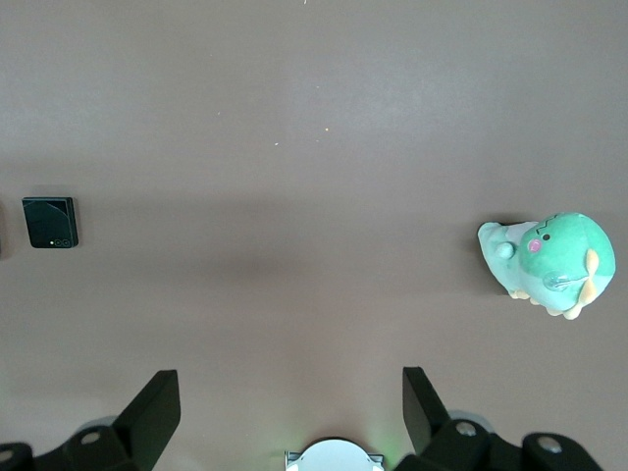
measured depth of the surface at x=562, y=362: 26 inches
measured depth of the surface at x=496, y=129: 23 inches
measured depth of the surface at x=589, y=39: 21 inches
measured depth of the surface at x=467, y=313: 26 inches
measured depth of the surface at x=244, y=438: 28 inches
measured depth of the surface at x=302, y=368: 27 inches
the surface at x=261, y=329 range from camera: 26 inches
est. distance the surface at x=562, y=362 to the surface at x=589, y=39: 21 inches
